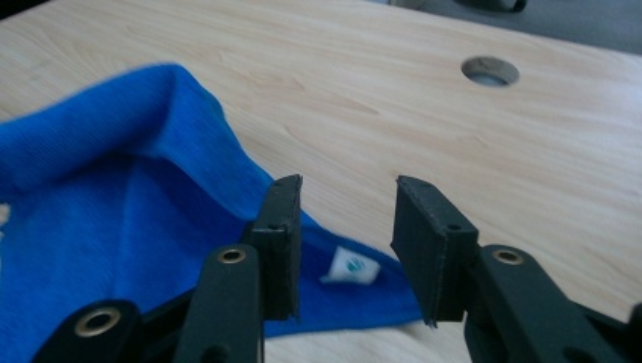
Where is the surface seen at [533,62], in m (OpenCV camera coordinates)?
(0.197, -0.109, 0.302)

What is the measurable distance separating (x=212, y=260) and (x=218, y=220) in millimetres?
137

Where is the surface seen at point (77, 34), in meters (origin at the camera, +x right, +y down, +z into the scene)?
(-0.281, -0.171, 0.379)

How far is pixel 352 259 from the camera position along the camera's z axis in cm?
17.6

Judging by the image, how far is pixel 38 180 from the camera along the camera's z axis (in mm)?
202

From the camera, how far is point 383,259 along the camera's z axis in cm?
17.7

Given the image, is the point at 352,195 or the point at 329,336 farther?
the point at 352,195

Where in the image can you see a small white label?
(352, 266)

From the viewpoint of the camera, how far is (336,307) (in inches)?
6.65

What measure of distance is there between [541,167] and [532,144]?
0.073 ft

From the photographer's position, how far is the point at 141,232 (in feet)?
0.64

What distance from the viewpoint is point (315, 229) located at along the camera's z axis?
0.19 meters

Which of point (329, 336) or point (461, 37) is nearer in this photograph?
point (329, 336)

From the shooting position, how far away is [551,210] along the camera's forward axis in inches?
7.90

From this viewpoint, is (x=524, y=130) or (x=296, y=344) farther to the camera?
(x=524, y=130)

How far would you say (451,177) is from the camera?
0.724 feet

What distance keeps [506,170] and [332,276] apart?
0.14 m

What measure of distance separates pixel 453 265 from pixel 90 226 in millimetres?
210
